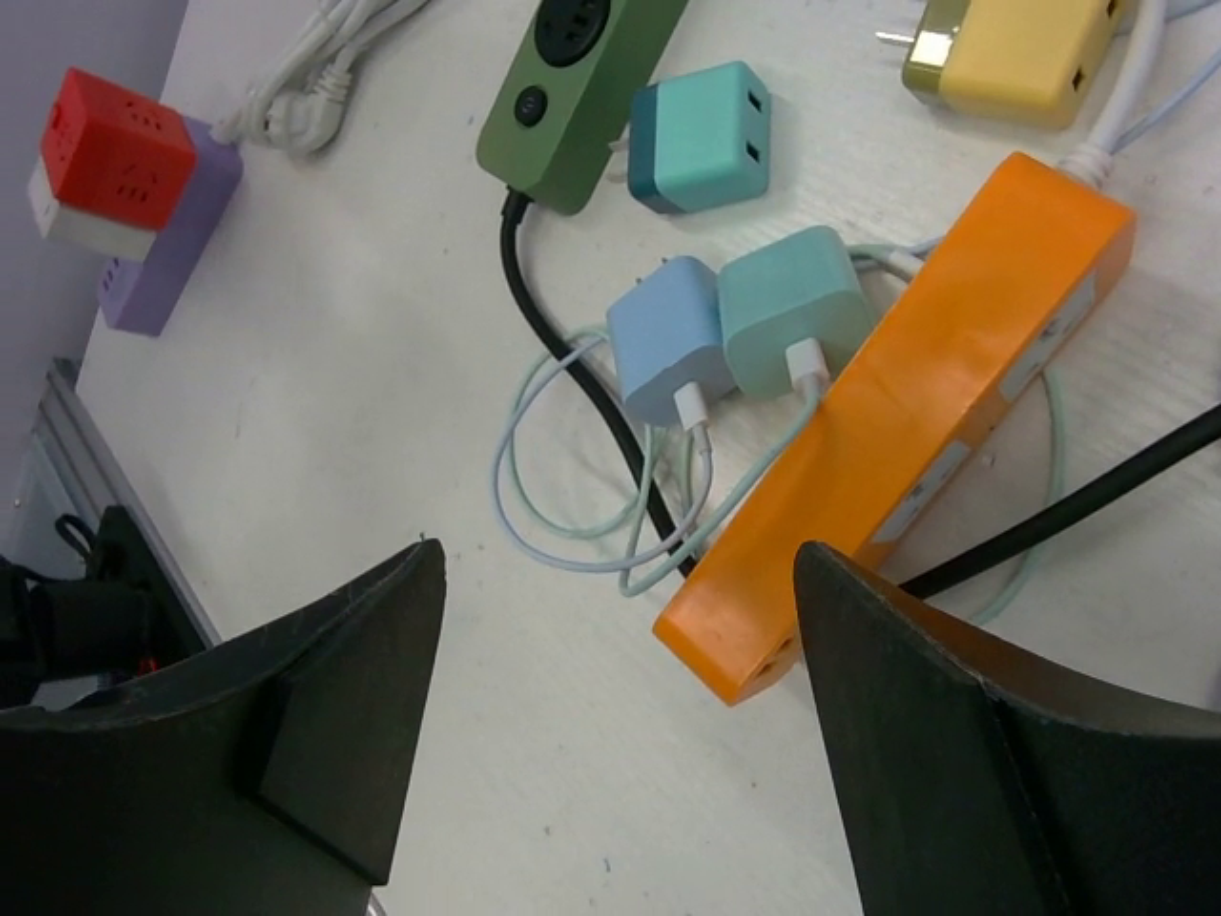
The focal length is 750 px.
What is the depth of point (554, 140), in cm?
28.2
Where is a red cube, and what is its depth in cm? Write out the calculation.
Position in the image: (117, 147)
Edges: (92, 213), (141, 95)
Apparent span = sqrt((141 - 92)^2 + (213 - 95)^2) = 128 px
Real span: about 7.9 cm
Depth = focal length * real span / apparent span = 750 * 7.9 / 128 = 46.3 cm
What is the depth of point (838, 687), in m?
0.119
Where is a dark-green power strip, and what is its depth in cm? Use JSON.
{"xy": [592, 52], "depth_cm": 27.3}
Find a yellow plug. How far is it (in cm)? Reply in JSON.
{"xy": [1019, 62], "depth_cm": 19.4}
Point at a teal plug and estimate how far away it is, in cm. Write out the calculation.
Position in the image: (794, 291)
Edges: (725, 340), (859, 286)
Apparent span = sqrt((859 - 725)^2 + (340 - 286)^2) = 144 px
Real span: about 3.9 cm
Depth = focal length * real span / apparent span = 750 * 3.9 / 144 = 20.3 cm
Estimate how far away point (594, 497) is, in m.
0.303
